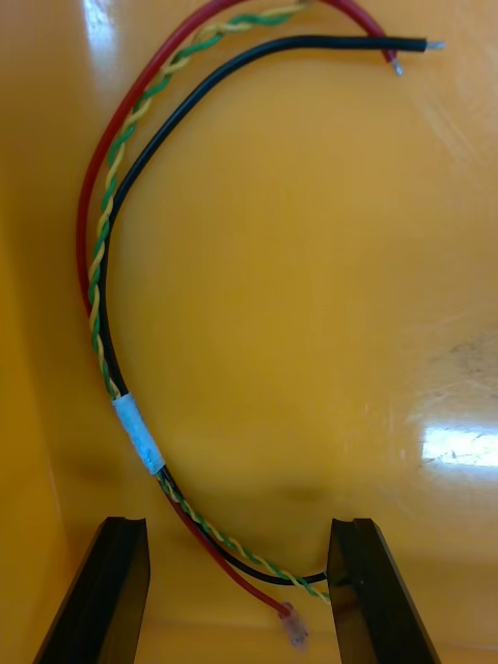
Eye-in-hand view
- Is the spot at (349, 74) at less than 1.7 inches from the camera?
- nope
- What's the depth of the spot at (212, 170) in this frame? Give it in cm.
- The z-distance from the camera to the spot at (212, 170) is 8.0 centimeters.
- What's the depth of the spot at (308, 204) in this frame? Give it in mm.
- Measured from the camera, the spot at (308, 204) is 81 millimeters away.
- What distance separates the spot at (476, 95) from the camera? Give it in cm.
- From the viewpoint of this photo, the spot at (476, 95) is 7.2 centimeters away.
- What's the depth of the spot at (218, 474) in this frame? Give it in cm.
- The distance between the lens and the spot at (218, 474) is 11.0 centimeters.
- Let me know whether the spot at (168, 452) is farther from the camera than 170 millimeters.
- nope
